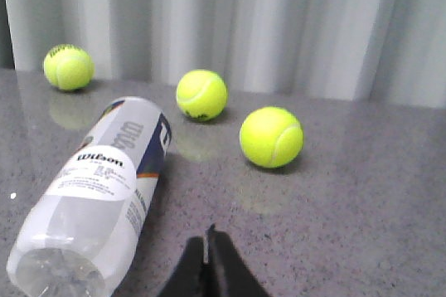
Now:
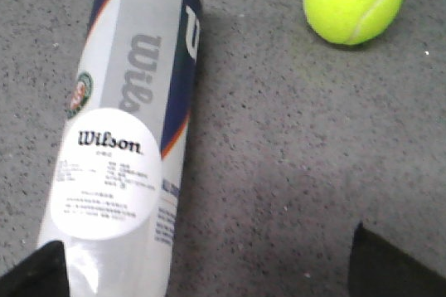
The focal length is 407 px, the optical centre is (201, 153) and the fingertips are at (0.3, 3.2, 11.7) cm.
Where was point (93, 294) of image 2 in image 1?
[72, 229]
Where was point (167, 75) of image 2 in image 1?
[145, 142]
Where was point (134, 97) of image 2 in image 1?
[122, 143]
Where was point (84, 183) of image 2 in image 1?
[77, 174]
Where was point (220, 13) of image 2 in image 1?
[183, 153]
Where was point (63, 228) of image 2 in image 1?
[56, 193]
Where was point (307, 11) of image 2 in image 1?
[242, 143]
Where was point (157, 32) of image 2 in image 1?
[141, 123]
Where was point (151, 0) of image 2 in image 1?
[139, 111]
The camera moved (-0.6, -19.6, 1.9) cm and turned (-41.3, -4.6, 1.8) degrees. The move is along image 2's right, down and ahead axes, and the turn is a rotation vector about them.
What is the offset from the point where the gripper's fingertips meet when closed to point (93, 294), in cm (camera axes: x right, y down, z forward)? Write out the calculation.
Match in image 1: (72, 229)
Lens distortion: small
Without the rotation = (72, 229) rotated by (41.3, 4.6, -1.8) degrees = (91, -83)
Shift in y = -83 − 294 = -377 px
Pixels from centre = -83 − 153 = -236 px
Depth = (focal length × move down − pixels from centre × move ahead) ÷ shift = (407 × (-19.6) − (-236) × 1.9) ÷ (-377) = (-7977.2 − (-448.4)) ÷ (-377) = -7528.8 ÷ (-377) = 20.0 cm
Right of the camera = (x − centre x) × depth ÷ focal length = (93 − 201) × 20.0 ÷ 407 = -5.3 cm
Down from the camera = (y − centre y) × depth ÷ focal length = (294 − 153) × 20.0 ÷ 407 = 6.9 cm
Offset = (right, down, depth) − fingertips = (-5.3, 6.9, 20.0) − (0.3, 3.2, 11.7) = (-5.6, 3.7, 8.3) cm
Would the fingertips close on that exact spot? no
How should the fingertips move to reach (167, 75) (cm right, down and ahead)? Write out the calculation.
Match in image 1: (145, 142)
Lens distortion: small
Without the rotation = (145, 142) rotated by (41.3, 4.6, -1.8) degrees = (159, -220)
Shift in y = -220 − 75 = -295 px
Pixels from centre = -220 − 153 = -373 px
Depth = (focal length × move down − pixels from centre × move ahead) ÷ shift = (407 × (-19.6) − (-373) × 1.9) ÷ (-295) = (-7977.2 − (-708.7)) ÷ (-295) = -7268.5 ÷ (-295) = 24.6 cm
Right of the camera = (x − centre x) × depth ÷ focal length = (167 − 201) × 24.6 ÷ 407 = -2.1 cm
Down from the camera = (y − centre y) × depth ÷ focal length = (75 − 153) × 24.6 ÷ 407 = -4.7 cm
Offset = (right, down, depth) − fingertips = (-2.1, -4.7, 24.6) − (0.3, 3.2, 11.7) = (-2.4, -7.9, 12.9) cm
Would the fingertips close on that exact spot? no
